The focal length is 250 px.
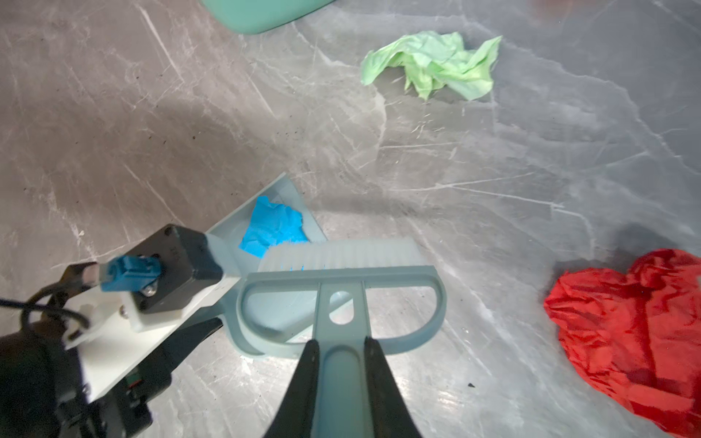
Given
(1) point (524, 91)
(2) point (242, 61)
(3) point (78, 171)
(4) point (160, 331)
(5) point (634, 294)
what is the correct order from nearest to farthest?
(4) point (160, 331) < (5) point (634, 294) < (1) point (524, 91) < (2) point (242, 61) < (3) point (78, 171)

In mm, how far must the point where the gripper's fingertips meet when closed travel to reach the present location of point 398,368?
145

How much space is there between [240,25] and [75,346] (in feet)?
0.929

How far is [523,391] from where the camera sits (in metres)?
0.190

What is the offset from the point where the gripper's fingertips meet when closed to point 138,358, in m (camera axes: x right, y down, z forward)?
(-0.107, 0.023, 0.036)

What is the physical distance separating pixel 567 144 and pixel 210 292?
0.283 m

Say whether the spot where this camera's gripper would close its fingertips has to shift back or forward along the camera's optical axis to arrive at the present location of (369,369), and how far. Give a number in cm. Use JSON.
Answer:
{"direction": "back", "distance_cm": 2.3}

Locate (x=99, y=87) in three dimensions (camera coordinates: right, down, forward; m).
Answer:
(-0.309, -0.148, 0.312)

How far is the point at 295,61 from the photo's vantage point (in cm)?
26.2

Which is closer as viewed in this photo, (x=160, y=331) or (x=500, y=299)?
(x=160, y=331)

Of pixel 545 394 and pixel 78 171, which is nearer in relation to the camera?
pixel 545 394

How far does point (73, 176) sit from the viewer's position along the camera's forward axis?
30.4 centimetres

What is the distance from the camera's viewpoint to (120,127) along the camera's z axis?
298mm

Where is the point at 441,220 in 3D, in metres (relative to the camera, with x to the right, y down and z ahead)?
(0.087, 0.007, 0.216)

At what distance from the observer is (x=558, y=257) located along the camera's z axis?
0.642 feet

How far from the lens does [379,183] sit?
23.0cm

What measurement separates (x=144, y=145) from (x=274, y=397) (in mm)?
294

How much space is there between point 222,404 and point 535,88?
15.42 inches

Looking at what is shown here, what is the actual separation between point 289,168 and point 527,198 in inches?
8.46

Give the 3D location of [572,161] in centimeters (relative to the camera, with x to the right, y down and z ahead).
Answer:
(18.9, -3.9, 20.2)

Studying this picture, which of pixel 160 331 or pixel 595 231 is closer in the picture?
pixel 160 331

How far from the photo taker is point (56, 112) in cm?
32.2

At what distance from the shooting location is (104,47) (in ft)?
1.046

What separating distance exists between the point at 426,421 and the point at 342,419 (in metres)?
0.191

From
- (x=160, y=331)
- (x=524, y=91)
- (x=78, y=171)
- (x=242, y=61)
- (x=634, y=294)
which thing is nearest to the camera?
(x=160, y=331)

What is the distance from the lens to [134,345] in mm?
130

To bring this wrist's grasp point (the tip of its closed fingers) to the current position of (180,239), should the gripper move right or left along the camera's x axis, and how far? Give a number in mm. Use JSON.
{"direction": "left", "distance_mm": 78}
